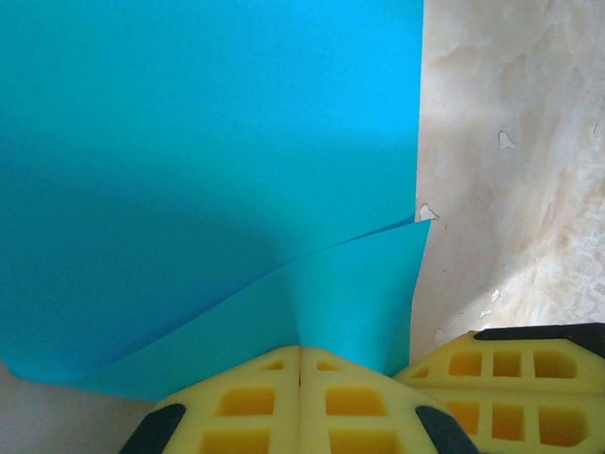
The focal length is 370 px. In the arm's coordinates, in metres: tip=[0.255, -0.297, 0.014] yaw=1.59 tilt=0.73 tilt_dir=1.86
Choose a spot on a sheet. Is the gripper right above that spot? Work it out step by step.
Sheet: at (209, 142)
Going straight down, the gripper lands at: (297, 364)
Offset right in the image ~ -0.021 m
Offset up in the image ~ 0.055 m
Image right, in the arm's axes = (cos(yaw), sin(yaw)) = (cos(1.59), sin(1.59)) = (-0.019, 1.000)
Image up, in the arm's axes = (-sin(yaw), cos(yaw)) = (-1.000, -0.019)
Move = offset right * image right + offset up * image up = -0.021 * (-0.019, 1.000) + 0.055 * (-1.000, -0.019) = (-0.055, -0.022) m
Target = tip + move = (0.255, -0.297) + (-0.055, -0.022) = (0.200, -0.319) m
Length of the move = sqrt((-0.055)**2 + (-0.022)**2) = 0.059 m
Lined up (within 0.02 m)? 0.059 >= 0.02, so no
